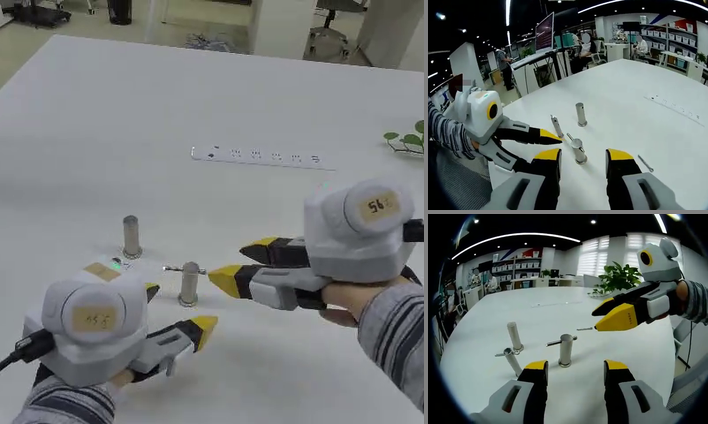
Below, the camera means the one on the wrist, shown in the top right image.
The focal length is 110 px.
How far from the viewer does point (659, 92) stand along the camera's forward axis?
0.330 meters

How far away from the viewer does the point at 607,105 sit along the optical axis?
33.9 centimetres

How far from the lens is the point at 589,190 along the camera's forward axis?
14.4 centimetres

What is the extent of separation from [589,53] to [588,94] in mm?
2245

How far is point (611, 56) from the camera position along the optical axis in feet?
9.889

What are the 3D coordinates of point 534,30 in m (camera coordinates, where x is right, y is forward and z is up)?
(-1.943, 4.472, 3.978)

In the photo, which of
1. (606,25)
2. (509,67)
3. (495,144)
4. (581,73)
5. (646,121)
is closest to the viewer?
(495,144)

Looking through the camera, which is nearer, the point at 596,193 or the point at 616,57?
the point at 596,193

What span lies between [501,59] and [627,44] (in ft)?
13.814

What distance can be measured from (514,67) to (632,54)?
407.8cm

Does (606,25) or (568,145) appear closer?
(568,145)

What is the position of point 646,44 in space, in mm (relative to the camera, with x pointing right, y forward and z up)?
(2843, 2658, 2252)

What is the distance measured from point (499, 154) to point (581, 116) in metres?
0.209

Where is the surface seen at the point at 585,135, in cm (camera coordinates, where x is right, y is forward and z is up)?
(4.3, 25.8, -7.6)

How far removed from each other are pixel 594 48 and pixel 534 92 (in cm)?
238.2

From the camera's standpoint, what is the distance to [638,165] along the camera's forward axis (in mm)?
154

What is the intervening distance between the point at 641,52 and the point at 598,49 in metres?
1.814

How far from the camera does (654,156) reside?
0.152 meters

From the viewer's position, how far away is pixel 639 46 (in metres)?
2.827

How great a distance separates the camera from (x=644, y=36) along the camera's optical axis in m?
3.218

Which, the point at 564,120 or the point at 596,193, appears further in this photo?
the point at 564,120

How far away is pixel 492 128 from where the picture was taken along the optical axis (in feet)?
0.451

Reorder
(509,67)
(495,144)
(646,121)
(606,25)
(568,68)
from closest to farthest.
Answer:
1. (495,144)
2. (646,121)
3. (568,68)
4. (509,67)
5. (606,25)
